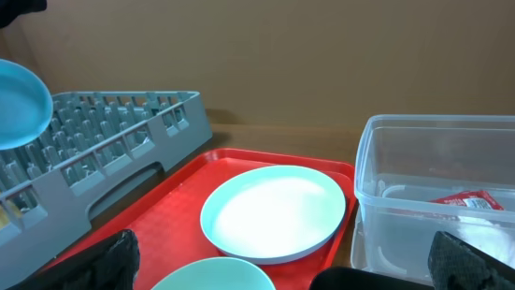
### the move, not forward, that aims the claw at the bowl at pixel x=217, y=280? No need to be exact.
2 inches left and 7 inches down

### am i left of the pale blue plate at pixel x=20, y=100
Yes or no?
no

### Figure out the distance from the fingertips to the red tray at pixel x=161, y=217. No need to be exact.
about 15 inches

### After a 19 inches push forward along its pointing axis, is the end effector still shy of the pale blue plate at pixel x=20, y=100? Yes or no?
no

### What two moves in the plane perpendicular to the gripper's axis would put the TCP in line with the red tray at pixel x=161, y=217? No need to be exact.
7 inches left and 8 inches down

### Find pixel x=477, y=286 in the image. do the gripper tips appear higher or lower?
higher

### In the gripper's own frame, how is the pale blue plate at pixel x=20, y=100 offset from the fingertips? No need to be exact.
13 inches left, 2 inches down and 11 inches forward

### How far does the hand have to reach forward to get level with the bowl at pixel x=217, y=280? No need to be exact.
about 5 inches

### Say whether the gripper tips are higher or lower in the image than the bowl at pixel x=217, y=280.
higher

